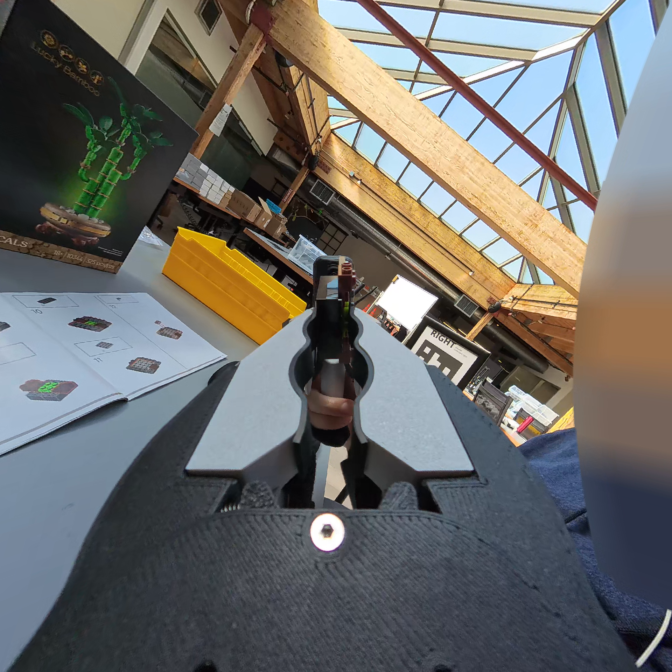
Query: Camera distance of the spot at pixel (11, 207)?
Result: roughly 33 cm
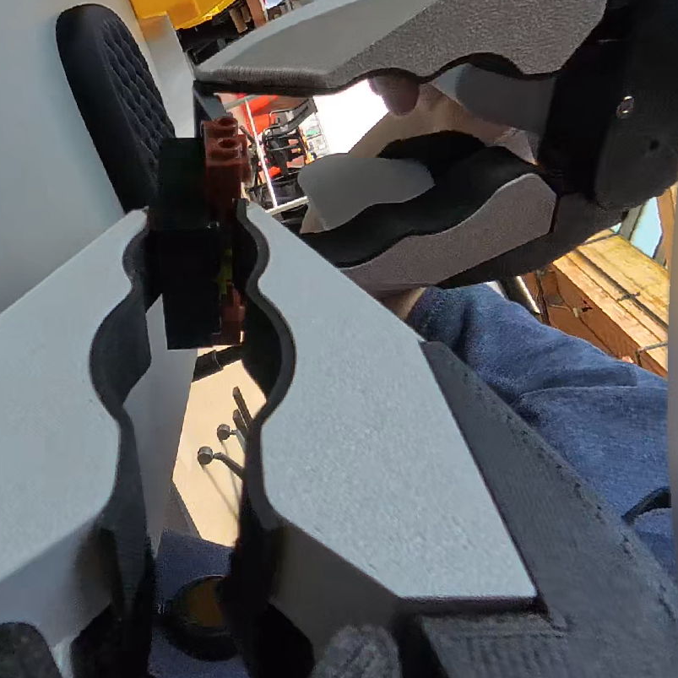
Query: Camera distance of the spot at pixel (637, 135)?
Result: roughly 20 cm
